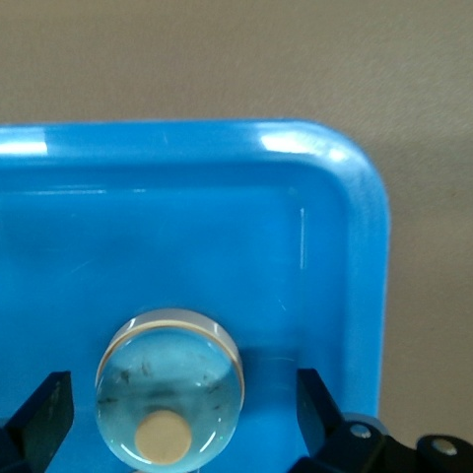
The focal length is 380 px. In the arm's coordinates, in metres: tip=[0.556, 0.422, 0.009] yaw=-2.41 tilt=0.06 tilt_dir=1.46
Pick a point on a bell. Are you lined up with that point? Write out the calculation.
Bell: pixel (171, 390)
Spot straight below the gripper: (184, 376)
Offset right in the image ≈ -0.002 m
Offset up in the image ≈ 0.010 m, ignoring height (the point only appears below the landing spot because of the viewpoint)
Image right, in the arm's axes = (cos(yaw), sin(yaw)) = (cos(-2.41), sin(-2.41)) = (-0.744, -0.668)
Image up, in the arm's axes = (-sin(yaw), cos(yaw)) = (0.668, -0.744)
Move = offset right × image right + offset up × image up = -0.002 × (-0.744, -0.668) + 0.010 × (0.668, -0.744) = (0.008, -0.006) m
Goal = tip + move = (0.556, 0.422) + (0.008, -0.006) = (0.564, 0.416) m
Length of the move = √(0.008² + (-0.006)²) = 0.010 m
Lined up (within 0.02 m)? 0.010 < 0.02, so yes
